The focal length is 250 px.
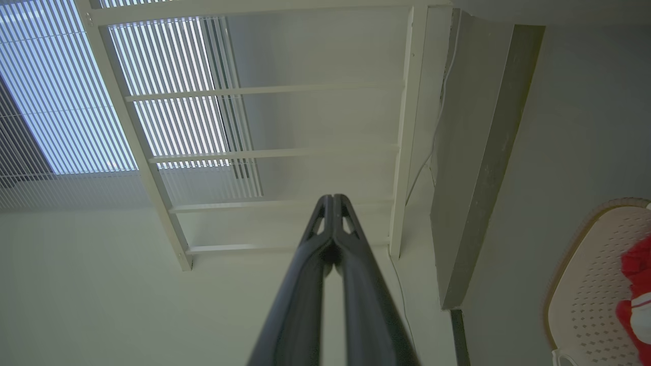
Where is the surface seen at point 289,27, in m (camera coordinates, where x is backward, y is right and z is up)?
(-0.795, -0.114, 0.498)

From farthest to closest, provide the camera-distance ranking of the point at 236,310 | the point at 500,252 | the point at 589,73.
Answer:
the point at 236,310
the point at 500,252
the point at 589,73

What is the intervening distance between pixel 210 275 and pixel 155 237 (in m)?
0.29

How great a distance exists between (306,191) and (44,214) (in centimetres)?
118.0

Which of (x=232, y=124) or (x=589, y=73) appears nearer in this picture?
(x=589, y=73)

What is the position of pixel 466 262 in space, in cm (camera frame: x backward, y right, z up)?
(-80.9, 46.4, -26.1)

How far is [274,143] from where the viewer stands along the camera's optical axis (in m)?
1.00

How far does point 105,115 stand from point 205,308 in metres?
0.84

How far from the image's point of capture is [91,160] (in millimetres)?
1052

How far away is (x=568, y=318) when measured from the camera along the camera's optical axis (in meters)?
0.38

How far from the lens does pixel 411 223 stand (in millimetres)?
1010

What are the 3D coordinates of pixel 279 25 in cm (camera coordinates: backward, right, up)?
(-79.1, -14.3, 50.4)

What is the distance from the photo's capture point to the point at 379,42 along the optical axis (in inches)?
32.54

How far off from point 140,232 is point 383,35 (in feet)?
3.96

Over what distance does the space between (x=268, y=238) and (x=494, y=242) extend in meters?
0.77

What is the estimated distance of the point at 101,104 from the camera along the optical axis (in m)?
0.93

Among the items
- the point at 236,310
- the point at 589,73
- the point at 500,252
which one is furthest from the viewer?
the point at 236,310

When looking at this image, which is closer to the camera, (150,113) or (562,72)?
(562,72)

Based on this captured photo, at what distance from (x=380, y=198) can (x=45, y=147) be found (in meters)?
1.41

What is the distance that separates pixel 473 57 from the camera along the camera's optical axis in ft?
2.12

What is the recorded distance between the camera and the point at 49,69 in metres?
0.86

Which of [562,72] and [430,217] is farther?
[430,217]

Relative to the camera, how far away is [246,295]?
939 mm
